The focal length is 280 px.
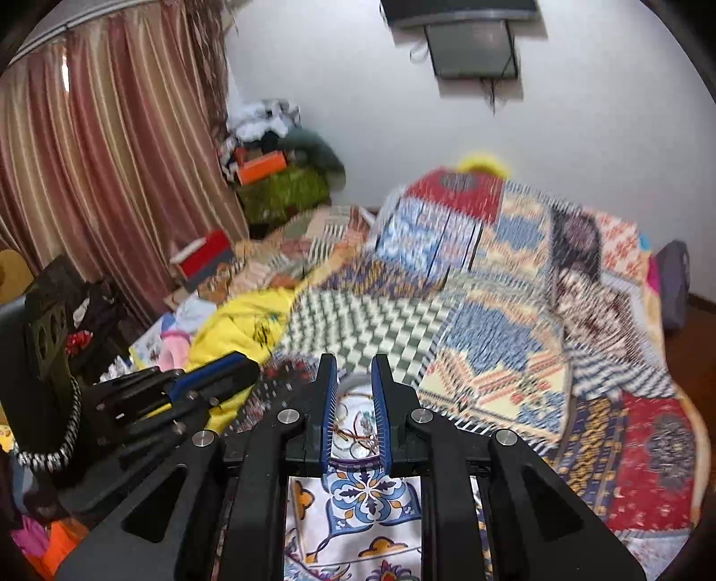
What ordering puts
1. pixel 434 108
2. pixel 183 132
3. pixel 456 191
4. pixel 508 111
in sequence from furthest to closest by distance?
pixel 183 132
pixel 434 108
pixel 508 111
pixel 456 191

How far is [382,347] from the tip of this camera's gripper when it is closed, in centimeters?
20.6

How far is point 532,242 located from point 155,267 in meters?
1.838

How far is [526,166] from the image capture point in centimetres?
103.0

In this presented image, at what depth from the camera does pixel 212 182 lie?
5.095 feet

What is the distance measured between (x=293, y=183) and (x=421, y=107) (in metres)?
0.844

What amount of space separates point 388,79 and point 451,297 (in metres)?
1.345

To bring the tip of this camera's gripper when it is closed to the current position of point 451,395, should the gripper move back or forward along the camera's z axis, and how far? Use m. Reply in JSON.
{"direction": "forward", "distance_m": 0.135}

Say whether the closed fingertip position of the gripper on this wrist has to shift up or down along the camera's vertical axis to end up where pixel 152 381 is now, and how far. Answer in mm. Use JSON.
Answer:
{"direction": "down", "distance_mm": 19}

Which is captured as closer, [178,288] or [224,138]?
[178,288]

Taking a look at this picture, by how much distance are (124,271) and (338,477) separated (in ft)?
5.578

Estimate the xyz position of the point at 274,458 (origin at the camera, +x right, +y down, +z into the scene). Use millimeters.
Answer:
(-19, 43, 61)

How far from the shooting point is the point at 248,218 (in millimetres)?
1738

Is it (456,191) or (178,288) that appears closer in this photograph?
(456,191)

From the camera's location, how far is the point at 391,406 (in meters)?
0.088

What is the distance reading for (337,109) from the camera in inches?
54.19

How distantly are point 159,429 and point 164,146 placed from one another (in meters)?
1.913

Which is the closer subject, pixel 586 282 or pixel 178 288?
pixel 586 282

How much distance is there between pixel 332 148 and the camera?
1.586m

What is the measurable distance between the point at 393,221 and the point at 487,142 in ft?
3.065

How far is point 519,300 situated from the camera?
0.383m

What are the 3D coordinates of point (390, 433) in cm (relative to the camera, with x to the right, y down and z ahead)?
(1.3, 4.2, 7.7)

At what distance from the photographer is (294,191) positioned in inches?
60.29

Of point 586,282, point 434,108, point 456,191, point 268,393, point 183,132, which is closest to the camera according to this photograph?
point 268,393

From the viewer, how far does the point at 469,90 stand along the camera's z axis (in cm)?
93.8

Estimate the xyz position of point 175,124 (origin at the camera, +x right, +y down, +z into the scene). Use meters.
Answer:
(-1.126, -1.113, 1.268)

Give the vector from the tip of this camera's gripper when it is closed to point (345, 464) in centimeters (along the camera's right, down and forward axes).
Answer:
(-0.5, 12.1, 9.4)
